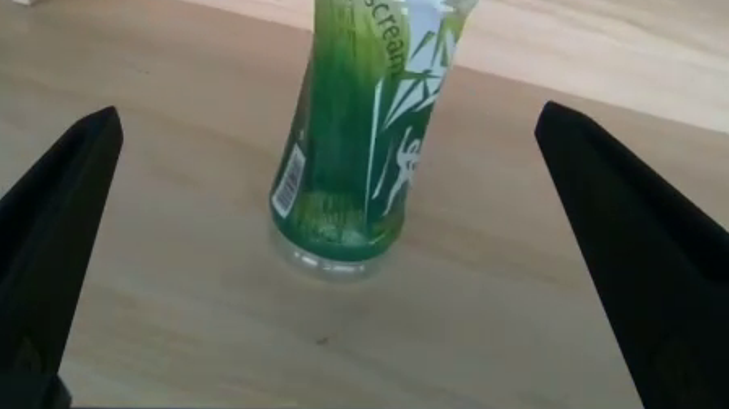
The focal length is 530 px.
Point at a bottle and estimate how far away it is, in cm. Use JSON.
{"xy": [382, 114], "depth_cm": 21.5}
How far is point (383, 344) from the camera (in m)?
0.239
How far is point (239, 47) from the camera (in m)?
0.484
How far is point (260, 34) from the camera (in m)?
0.510
